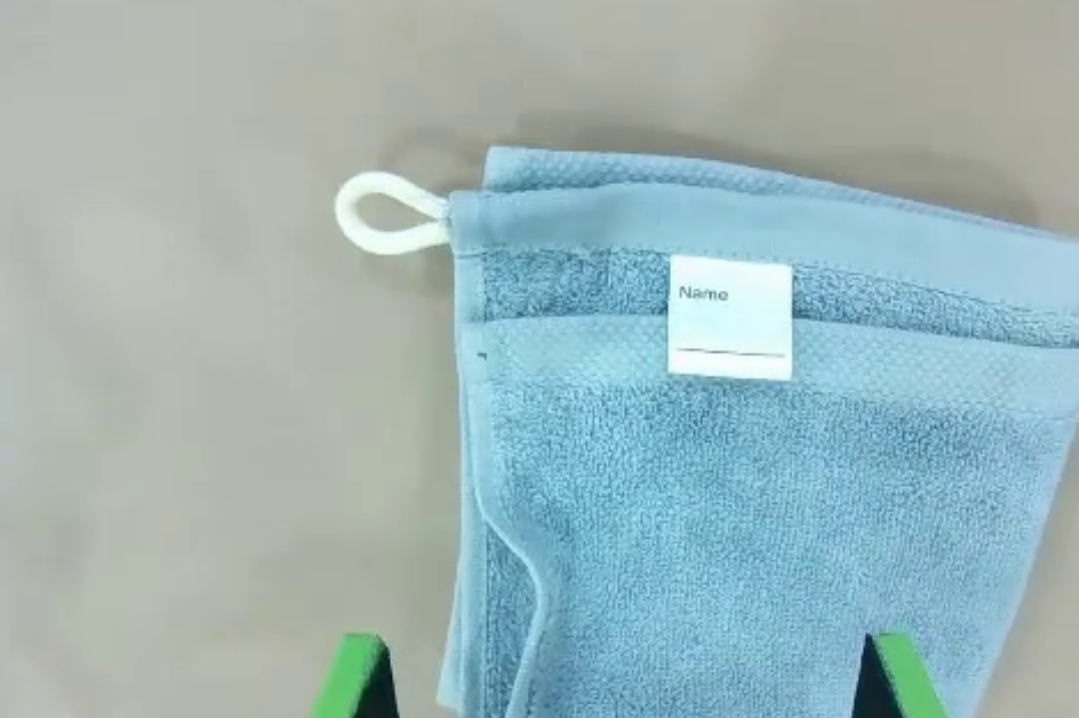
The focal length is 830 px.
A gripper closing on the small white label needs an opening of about 3.0 cm.
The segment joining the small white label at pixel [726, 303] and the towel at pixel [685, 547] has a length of 6.6 cm.
